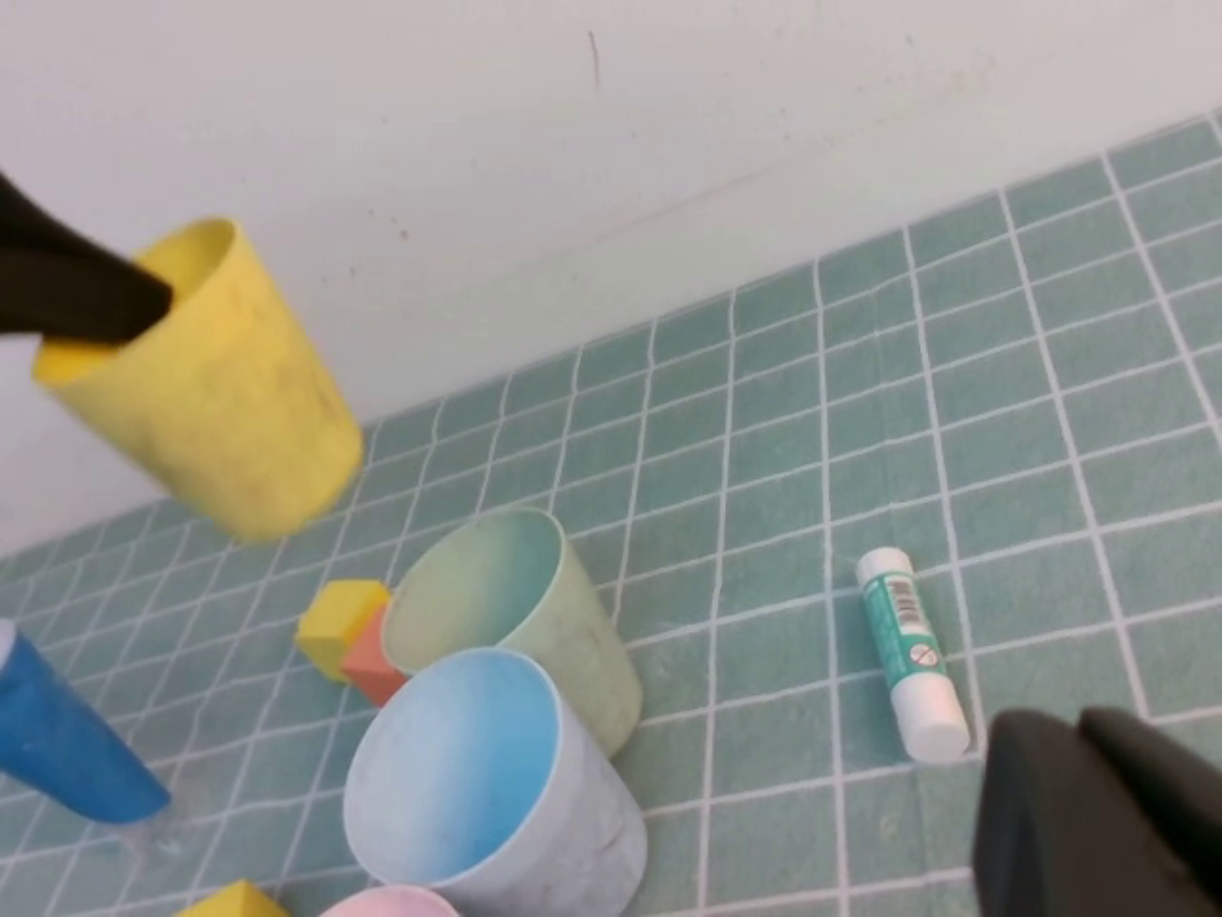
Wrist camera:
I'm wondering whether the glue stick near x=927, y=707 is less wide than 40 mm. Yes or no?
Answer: Yes.
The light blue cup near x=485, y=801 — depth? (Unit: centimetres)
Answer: 39.9 cm.
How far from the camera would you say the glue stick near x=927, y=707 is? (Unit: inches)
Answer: 14.5 in.
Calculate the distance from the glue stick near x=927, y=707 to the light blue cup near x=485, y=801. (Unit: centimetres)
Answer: 15.2 cm.
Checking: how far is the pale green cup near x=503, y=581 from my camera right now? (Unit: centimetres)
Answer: 45.9 cm.
